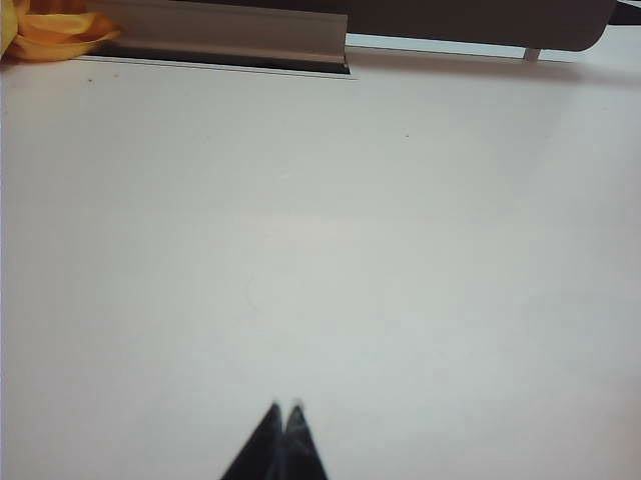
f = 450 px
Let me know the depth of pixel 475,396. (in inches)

Depth: 9.3 inches.

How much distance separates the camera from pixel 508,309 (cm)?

About 29.0 centimetres from the camera.

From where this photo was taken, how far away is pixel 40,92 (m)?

That's 0.489 metres.

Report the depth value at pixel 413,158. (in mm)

It's 444 millimetres away.

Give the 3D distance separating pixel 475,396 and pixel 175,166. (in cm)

Approximately 29.8 centimetres.

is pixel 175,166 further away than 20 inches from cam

no

